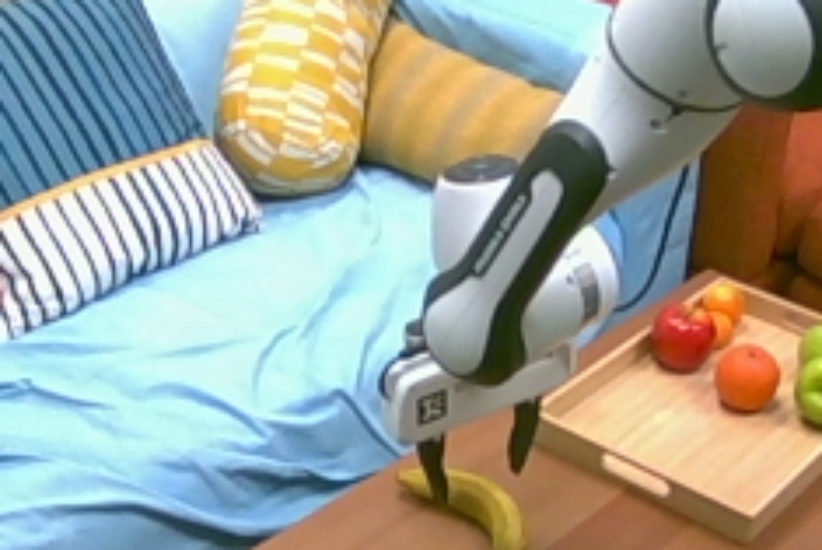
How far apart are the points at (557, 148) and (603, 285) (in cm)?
19.2
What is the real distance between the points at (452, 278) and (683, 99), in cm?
23.9
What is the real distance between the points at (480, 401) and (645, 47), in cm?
44.5
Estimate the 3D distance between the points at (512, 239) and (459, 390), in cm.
27.4
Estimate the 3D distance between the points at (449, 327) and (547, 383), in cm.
26.2
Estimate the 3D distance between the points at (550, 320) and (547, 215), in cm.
12.6
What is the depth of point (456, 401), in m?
1.28
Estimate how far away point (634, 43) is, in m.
0.94
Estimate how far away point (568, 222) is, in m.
1.00
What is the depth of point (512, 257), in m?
1.04
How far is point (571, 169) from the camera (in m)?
0.97
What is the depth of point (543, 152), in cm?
98.6
